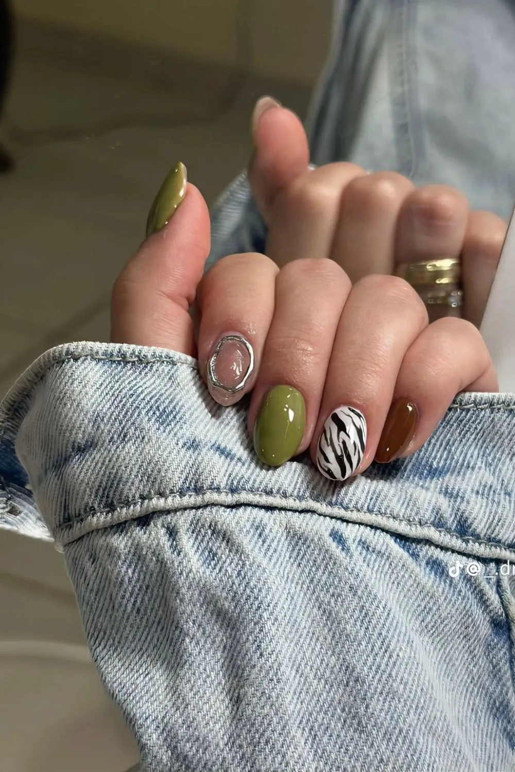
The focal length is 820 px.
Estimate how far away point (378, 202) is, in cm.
20.7
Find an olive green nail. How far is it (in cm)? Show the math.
Pixel: (279, 425)
Edges: (270, 466), (289, 386)
Apparent size = √((289 - 270)² + (466 - 386)²) = 82 px
Real size ≈ 1.5 cm
Depth = focal length · real size / apparent size = 820 · 1.5 / 82 = 15.0 cm
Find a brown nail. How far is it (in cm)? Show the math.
Pixel: (397, 431)
Edges: (383, 463), (409, 401)
Apparent size = √((409 - 383)² + (463 - 401)²) = 67 px
Real size ≈ 1.3 cm
Depth = focal length · real size / apparent size = 820 · 1.3 / 67 = 15.9 cm
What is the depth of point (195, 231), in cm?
17.0
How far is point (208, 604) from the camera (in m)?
0.137
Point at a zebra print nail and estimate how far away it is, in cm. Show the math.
Pixel: (342, 443)
Edges: (332, 479), (351, 407)
Apparent size = √((351 - 332)² + (479 - 407)²) = 74 px
Real size ≈ 1.3 cm
Depth = focal length · real size / apparent size = 820 · 1.3 / 74 = 14.4 cm
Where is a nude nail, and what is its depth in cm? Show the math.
Pixel: (230, 368)
Edges: (221, 404), (239, 335)
Apparent size = √((239 - 221)² + (404 - 335)²) = 71 px
Real size ≈ 1.3 cm
Depth = focal length · real size / apparent size = 820 · 1.3 / 71 = 15.0 cm
